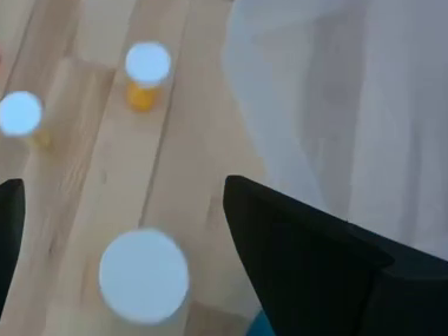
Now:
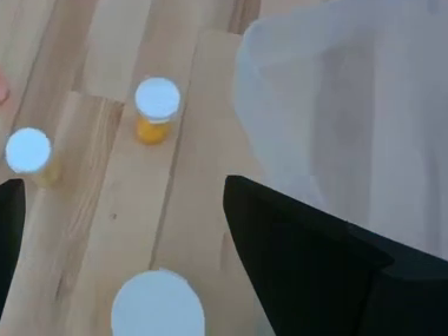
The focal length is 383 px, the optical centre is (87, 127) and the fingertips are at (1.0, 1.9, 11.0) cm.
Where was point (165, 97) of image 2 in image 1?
[156, 63]
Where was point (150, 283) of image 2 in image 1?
[138, 242]
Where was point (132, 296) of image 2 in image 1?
[122, 255]
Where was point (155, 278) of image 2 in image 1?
[142, 237]
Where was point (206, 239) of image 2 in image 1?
[195, 201]
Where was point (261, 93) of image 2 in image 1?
[251, 60]
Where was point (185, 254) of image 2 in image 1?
[173, 215]
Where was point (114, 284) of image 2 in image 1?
[104, 242]
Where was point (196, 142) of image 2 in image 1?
[186, 108]
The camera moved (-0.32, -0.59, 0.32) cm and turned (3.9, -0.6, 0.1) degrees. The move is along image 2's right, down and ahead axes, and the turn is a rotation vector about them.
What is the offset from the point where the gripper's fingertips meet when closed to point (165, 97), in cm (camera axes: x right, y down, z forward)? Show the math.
Same point in image 1: (156, 63)
Lens distortion: small
Corrected for the turn = (156, 63) rotated by (-3.9, 0.6, -0.1) degrees = (159, 89)
Parallax in y = 89 − 97 = -8 px, too small to triangulate
Estimated depth ≈ 22.4 cm
Right of the camera = (x − centre x) × depth / focal length = (165 − 87) × 22.4 / 383 = 4.6 cm
Down from the camera = (y − centre y) × depth / focal length = (97 − 127) × 22.4 / 383 = -1.8 cm
From the fingertips = (right, down, depth) − fingertips = (4.6, -1.8, 22.4) − (1.0, 1.9, 11.0) = (3.6, -3.7, 11.4) cm
Would closing now pinch that exact spot? no
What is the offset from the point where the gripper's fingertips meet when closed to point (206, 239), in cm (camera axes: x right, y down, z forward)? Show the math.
Same point in image 1: (195, 201)
Lens distortion: small
Corrected for the turn = (195, 201) rotated by (-3.9, 0.6, -0.1) degrees = (201, 229)
Parallax in y = 229 − 239 = -10 px
Pixels from centre = 229 − 127 = 102 px
Depth = (focal length × move down − pixels from centre × move ahead) / parallax = (383 × (-0.59) − 102 × 0.32) / (-10) = (-225.97 − 32.64) / (-10) = -258.61 / (-10) = 25.9 cm
Right of the camera = (x − centre x) × depth / focal length = (206 − 87) × 25.9 / 383 = 8.0 cm
Down from the camera = (y − centre y) × depth / focal length = (239 − 127) × 25.9 / 383 = 7.6 cm
From the fingertips = (right, down, depth) − fingertips = (8.0, 7.6, 25.9) − (1.0, 1.9, 11.0) = (7.0, 5.7, 14.9) cm
Would closing now pinch that exact spot? no
